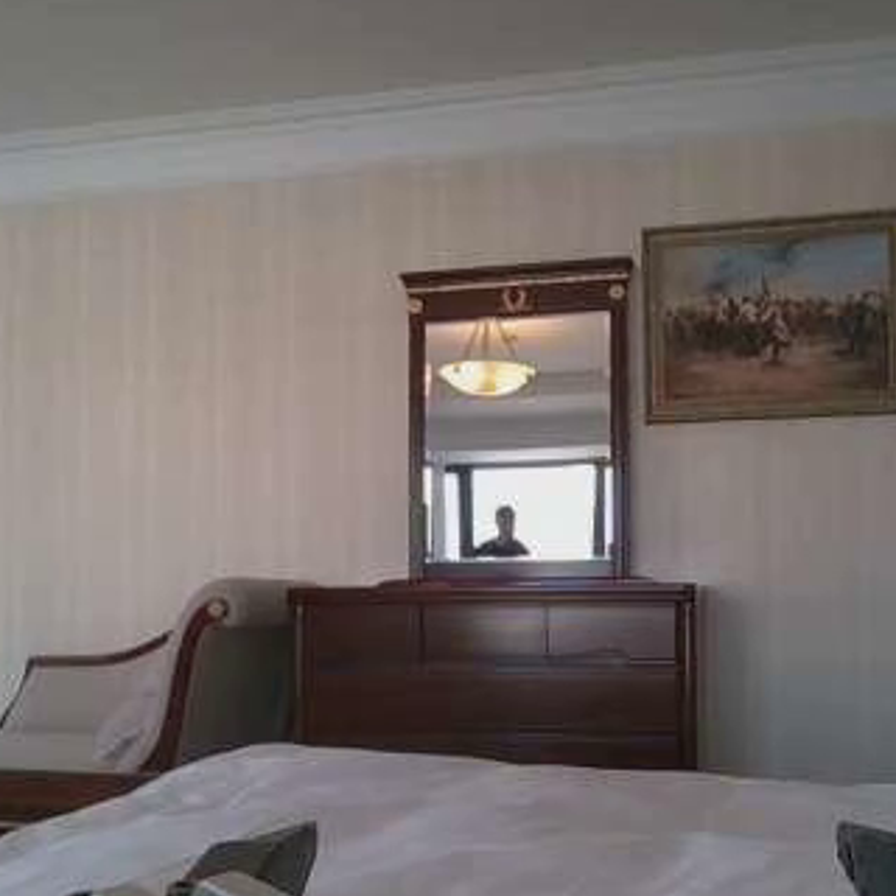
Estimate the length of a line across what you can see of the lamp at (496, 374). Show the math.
Real span ≈ 22.5 cm
Edge pixels: (465, 343), (514, 392)
Apparent span = √((514 − 465)² + (392 − 343)²) = 69 px
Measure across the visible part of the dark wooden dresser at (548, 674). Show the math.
Real span ≈ 111.9 cm
Edge pixels: (298, 674), (695, 674)
Apparent span = 695 − 298 = 397 px
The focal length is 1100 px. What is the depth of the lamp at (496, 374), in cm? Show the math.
Depth = focal length × real span / apparent span = 1100 × 22.5 / 69 = 358.7 cm
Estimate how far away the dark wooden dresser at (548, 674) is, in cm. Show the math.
Depth = focal length × real span / apparent span = 1100 × 111.9 / 397 = 310.1 cm
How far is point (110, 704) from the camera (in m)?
3.621
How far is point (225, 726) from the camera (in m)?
3.130
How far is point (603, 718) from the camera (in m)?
2.936
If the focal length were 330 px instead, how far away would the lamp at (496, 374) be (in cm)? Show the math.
Depth = focal length × real span / apparent span = 330 × 22.5 / 69 = 107.6 cm
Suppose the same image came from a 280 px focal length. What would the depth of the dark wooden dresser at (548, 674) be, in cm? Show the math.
Depth = focal length × real span / apparent span = 280 × 111.9 / 397 = 78.9 cm
